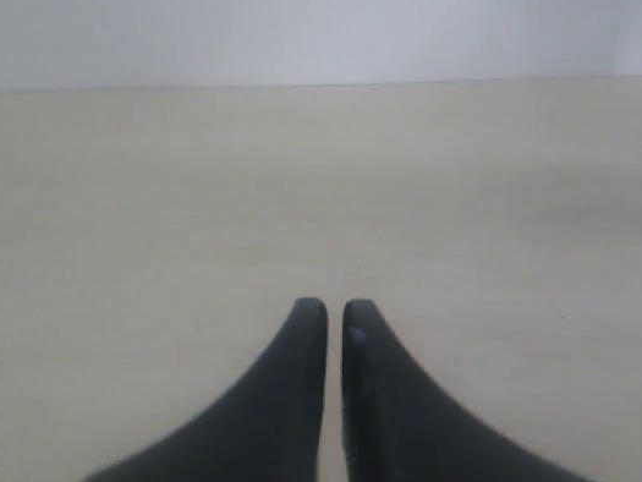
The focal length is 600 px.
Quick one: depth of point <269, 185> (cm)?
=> Close to 49.0 centimetres.
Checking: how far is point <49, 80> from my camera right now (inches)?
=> That's 25.7 inches.
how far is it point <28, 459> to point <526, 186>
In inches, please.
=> Looks like 14.7 inches.
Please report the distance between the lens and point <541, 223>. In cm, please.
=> The camera is 42.9 centimetres from point <541, 223>.
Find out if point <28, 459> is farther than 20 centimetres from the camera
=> yes
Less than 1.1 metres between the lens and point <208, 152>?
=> yes
